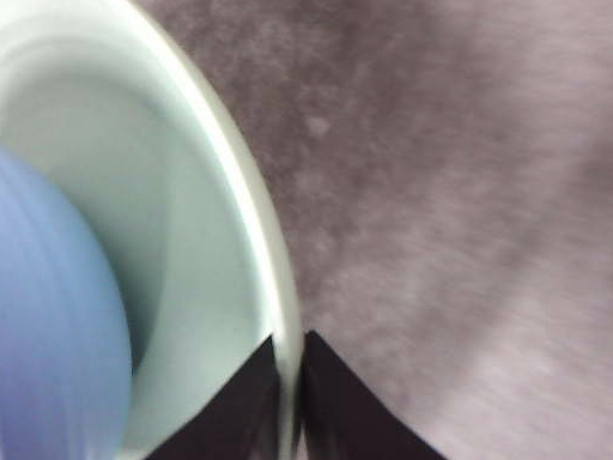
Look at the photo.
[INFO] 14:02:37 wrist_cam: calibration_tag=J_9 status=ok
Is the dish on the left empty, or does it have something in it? Something is in it
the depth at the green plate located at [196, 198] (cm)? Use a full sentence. The green plate located at [196, 198] sits 15.8 centimetres from the camera.
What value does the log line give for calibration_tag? The calibration_tag value is J_9.
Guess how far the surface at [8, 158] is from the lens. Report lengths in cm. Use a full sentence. Measured from the camera, the surface at [8, 158] is 15.8 centimetres away.
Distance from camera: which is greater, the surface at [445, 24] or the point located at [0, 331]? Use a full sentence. Checking the surface at [445, 24] against the point located at [0, 331], the farther from the camera turns out to be the surface at [445, 24].
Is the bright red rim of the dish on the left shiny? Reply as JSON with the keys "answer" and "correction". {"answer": "The rim is shiny, but it is not red.", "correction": "The rim of the dish is pale green."}
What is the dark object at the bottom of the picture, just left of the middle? Black gripper tips
